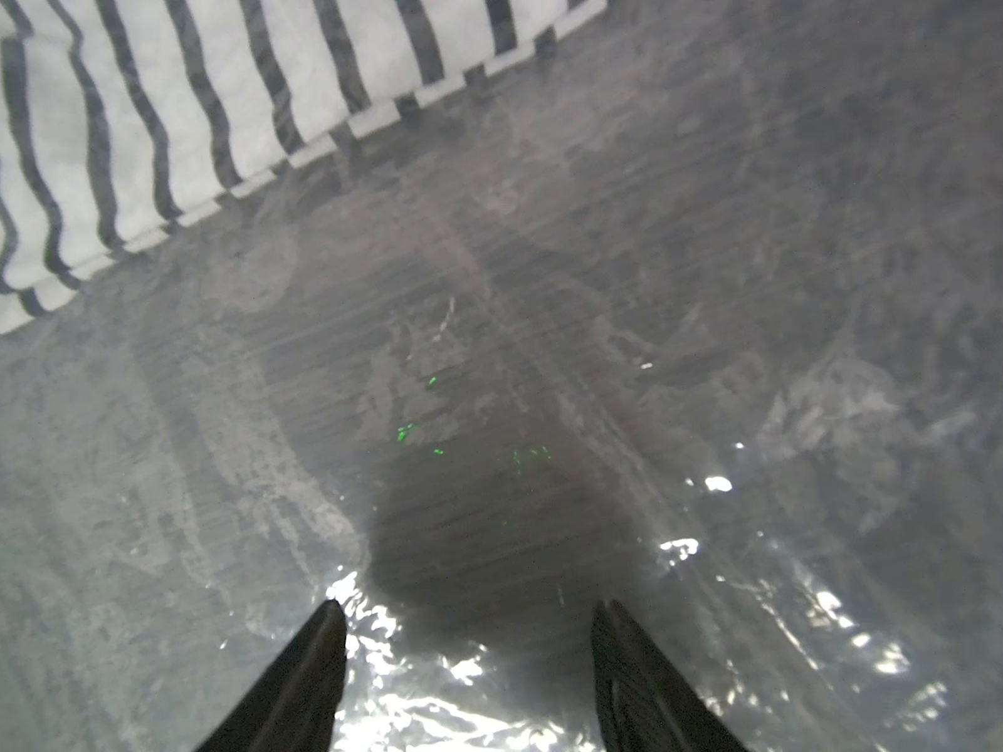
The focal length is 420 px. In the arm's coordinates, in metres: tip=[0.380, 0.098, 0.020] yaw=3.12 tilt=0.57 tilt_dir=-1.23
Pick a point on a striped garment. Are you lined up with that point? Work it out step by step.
Striped garment: pixel (95, 130)
Going straight down, the gripper lands at: (488, 610)
Offset right in the picture ~ -0.113 m
Offset up in the picture ~ 0.117 m
Picture right, in the arm's axes = (cos(yaw), sin(yaw)) = (cos(3.12), sin(3.12)) = (-1.000, 0.022)
Picture up, in the arm's axes = (-sin(yaw), cos(yaw)) = (-0.022, -1.000)
Move = offset right * picture right + offset up * picture up = -0.113 * (-1.000, 0.022) + 0.117 * (-0.022, -1.000) = (0.110, -0.119) m
Target = tip + move = (0.380, 0.098) + (0.110, -0.119) = (0.490, -0.021) m
Length of the move = sqrt(0.110**2 + (-0.119)**2) = 0.162 m
Lined up (within 0.02 m)? 0.162 >= 0.02, so no
